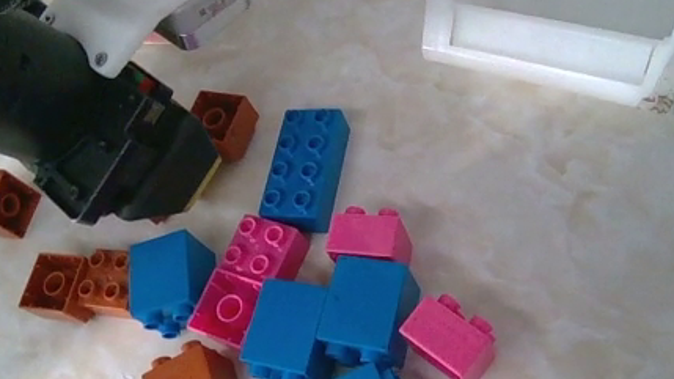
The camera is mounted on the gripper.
[request] Which side of the blue brick near x=304, y=180, right or left from the camera's view, can a gripper come in from sideways with no risk of bumping the magenta brick near x=457, y=345?
[reply] left
[request] To place a cup beside the blue brick near x=304, y=180 on the side away from the magenta brick near x=457, y=345, should it go left or right of the blue brick near x=304, y=180 in the image?
[reply] left
